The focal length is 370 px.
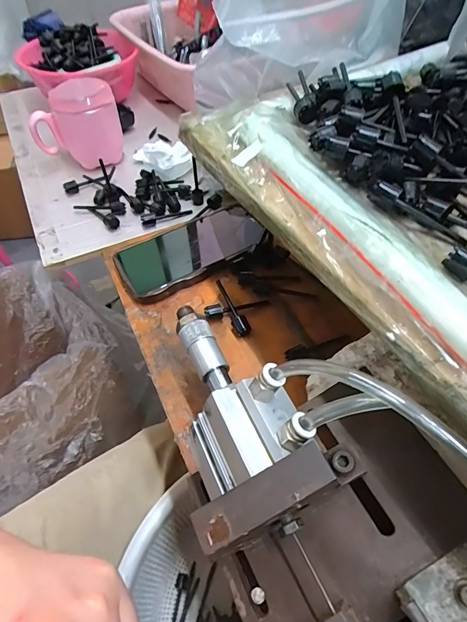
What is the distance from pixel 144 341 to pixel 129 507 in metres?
0.209

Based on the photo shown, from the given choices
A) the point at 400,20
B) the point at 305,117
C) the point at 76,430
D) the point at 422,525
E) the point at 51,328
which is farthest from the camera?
the point at 51,328

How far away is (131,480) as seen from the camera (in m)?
0.433

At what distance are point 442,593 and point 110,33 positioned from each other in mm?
791

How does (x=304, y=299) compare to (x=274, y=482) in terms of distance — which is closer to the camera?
(x=274, y=482)

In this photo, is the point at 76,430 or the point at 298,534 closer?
the point at 298,534

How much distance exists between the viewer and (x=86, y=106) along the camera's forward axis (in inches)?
17.73

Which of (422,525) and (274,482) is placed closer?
(274,482)

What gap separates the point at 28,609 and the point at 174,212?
15.20 inches

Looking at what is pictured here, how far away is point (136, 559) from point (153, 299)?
0.282 m

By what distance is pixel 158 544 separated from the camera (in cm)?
43.2

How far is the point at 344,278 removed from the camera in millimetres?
207

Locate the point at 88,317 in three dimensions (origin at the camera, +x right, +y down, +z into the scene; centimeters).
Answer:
(-26.8, 1.3, 68.3)

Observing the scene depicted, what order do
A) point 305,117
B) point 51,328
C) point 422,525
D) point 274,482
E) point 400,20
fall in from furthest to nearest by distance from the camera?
point 51,328, point 400,20, point 305,117, point 422,525, point 274,482

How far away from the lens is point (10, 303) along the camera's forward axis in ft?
2.497

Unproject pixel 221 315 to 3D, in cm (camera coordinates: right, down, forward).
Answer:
(-1.2, 0.4, 35.3)

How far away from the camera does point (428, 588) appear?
0.189 meters

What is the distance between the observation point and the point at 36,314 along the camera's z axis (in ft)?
2.415

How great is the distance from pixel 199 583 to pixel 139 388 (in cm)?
40.5

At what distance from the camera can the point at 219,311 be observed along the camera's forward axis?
348 millimetres

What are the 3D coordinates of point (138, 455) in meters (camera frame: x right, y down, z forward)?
(-0.118, 0.179, 0.456)

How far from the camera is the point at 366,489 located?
0.222 metres

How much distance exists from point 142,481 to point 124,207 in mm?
334
